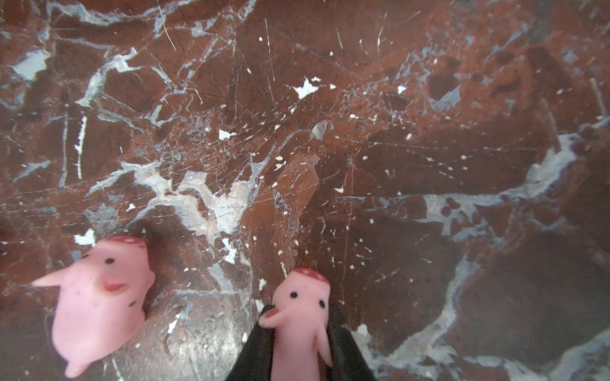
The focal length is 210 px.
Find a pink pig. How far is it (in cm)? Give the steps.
Position in the image: (105, 284)
Edges: (75, 261), (125, 342)
Size in the image = √((125 − 75)² + (342 − 261)²) = 95 px
Real size ≈ 3.9 cm
Distance from the camera = focal length × real size / size in the image = 210 × 3.9 / 95 = 8.6 cm
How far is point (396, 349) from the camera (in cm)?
10.6
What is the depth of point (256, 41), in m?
0.121
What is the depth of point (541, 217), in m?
0.110
